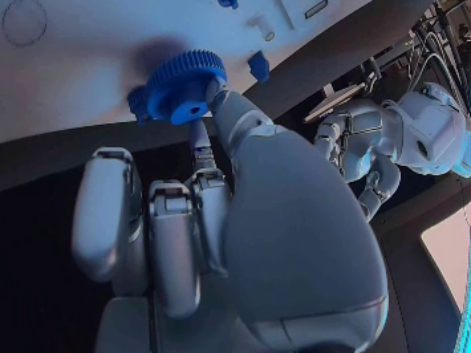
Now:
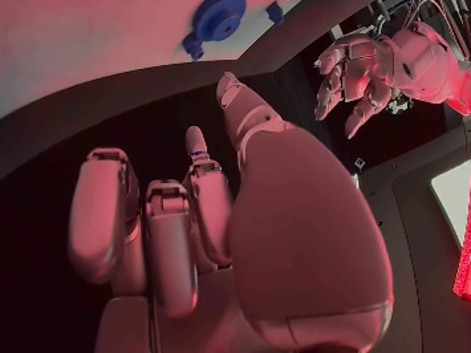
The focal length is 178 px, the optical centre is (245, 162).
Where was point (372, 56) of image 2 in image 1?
[377, 129]
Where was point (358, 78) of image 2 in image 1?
[360, 156]
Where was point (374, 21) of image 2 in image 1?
[365, 79]
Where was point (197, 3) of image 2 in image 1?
[133, 53]
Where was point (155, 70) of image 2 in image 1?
[99, 132]
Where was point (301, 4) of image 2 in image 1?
[292, 59]
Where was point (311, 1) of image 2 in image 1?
[304, 56]
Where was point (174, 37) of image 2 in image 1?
[111, 95]
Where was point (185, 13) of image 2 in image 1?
[118, 64]
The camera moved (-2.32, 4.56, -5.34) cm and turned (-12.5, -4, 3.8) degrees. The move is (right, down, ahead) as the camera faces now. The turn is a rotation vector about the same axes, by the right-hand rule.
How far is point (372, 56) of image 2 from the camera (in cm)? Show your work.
Same point in image 1: (377, 129)
Lens distortion: too large to triangulate
Depth ≈ 22.0 cm
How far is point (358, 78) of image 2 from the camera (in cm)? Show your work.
Same point in image 1: (360, 156)
Lens distortion: too large to triangulate
Depth ≈ 24.8 cm
